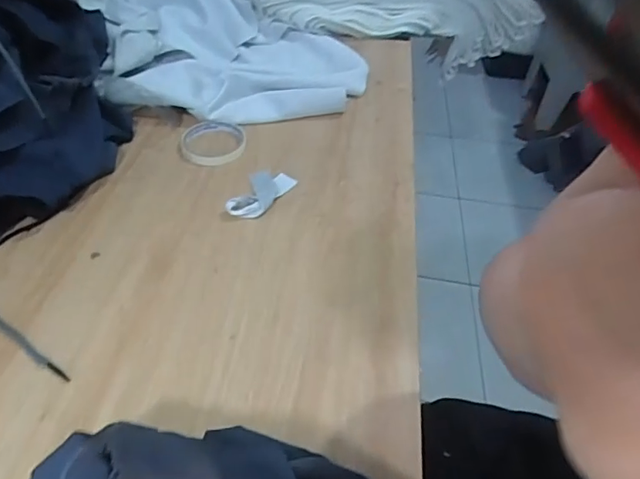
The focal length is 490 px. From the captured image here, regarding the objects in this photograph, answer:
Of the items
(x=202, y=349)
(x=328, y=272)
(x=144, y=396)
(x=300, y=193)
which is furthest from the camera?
(x=300, y=193)

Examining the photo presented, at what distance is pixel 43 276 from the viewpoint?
18.57 inches

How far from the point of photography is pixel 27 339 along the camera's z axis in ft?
1.40

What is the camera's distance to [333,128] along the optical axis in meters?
0.69

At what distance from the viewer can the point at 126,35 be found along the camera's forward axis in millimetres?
674

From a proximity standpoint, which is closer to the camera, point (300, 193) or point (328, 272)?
point (328, 272)

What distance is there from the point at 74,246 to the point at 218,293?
0.557 feet

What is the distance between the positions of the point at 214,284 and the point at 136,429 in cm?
20.3

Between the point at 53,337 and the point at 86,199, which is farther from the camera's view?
the point at 86,199

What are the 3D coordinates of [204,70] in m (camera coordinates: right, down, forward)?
(-0.175, -0.257, 0.703)

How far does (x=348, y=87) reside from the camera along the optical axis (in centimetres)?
73.1

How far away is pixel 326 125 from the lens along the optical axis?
27.45 inches

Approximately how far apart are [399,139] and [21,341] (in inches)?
20.14

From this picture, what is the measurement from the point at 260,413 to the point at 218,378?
0.155ft

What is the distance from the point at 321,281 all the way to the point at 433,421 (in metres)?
0.16

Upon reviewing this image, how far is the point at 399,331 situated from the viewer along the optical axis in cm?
47.2

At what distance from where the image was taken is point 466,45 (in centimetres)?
97.2

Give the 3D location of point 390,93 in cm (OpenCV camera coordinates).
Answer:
(11.0, -23.3, 77.4)

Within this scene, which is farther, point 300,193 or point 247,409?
point 300,193

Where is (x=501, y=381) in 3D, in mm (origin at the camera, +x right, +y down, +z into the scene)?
(482, 378, 1441)

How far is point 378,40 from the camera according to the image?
89.5 cm

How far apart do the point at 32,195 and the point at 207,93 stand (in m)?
0.29

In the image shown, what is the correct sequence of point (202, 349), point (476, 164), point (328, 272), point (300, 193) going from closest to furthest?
point (202, 349) < point (328, 272) < point (300, 193) < point (476, 164)
